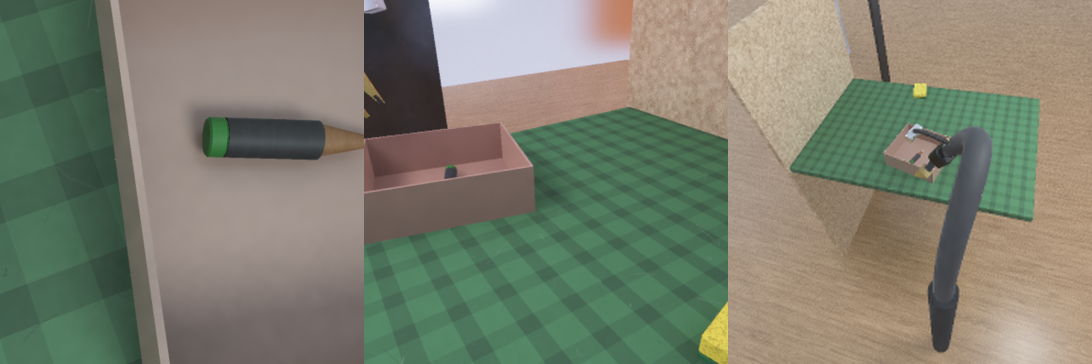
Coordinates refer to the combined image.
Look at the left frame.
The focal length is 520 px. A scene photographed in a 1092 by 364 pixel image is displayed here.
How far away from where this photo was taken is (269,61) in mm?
265

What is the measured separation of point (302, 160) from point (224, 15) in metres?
0.08

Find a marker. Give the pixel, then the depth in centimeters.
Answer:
(278, 138), 23.6 centimeters

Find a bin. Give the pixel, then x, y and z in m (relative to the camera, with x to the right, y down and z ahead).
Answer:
[300,231], at (0.054, 0.023, 0.247)

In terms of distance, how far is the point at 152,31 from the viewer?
257 millimetres

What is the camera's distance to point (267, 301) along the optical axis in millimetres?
237

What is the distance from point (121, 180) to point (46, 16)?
9.5 cm

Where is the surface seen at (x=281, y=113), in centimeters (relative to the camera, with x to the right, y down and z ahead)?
(4.8, -3.3, 25.9)

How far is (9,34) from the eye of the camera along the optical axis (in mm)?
247

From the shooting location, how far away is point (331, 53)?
27.2 centimetres

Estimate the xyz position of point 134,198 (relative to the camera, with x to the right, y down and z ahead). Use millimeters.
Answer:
(-17, 6, 182)

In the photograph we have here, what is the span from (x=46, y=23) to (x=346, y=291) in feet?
0.63

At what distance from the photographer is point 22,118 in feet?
0.78

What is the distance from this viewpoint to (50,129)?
0.24m

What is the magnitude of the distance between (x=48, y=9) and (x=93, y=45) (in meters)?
0.03

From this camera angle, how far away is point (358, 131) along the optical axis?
264 mm
